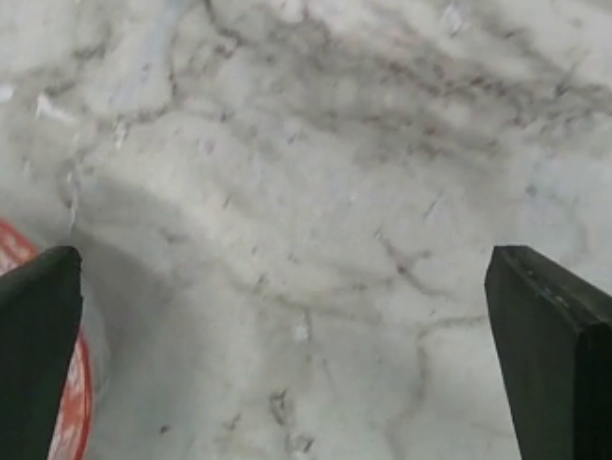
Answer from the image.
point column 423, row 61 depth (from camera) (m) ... 0.252
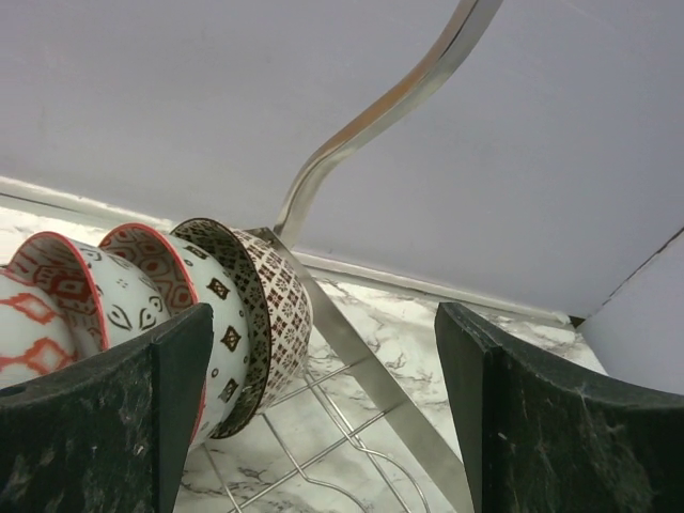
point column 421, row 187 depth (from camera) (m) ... 0.428
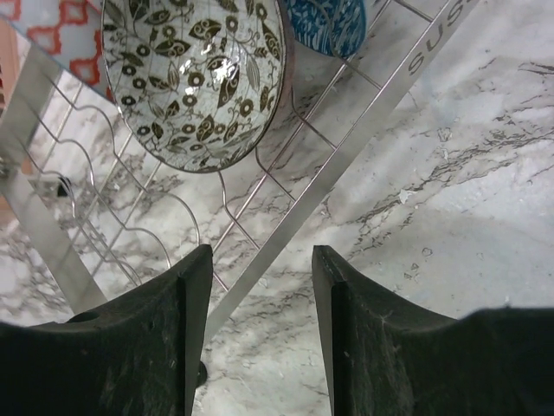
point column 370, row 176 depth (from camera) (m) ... 0.226
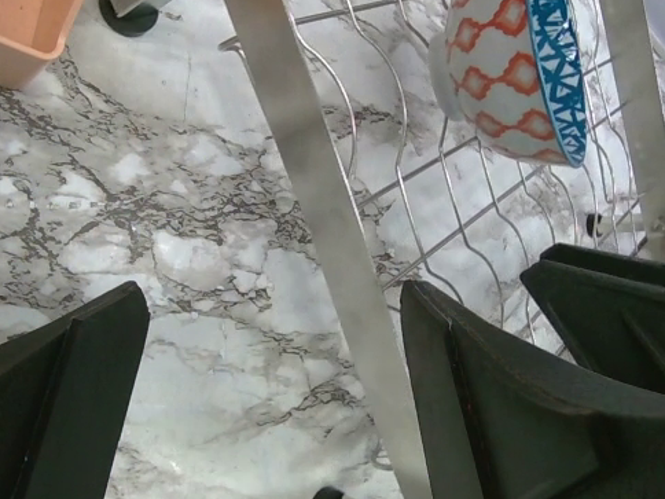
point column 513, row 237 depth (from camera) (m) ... 0.428
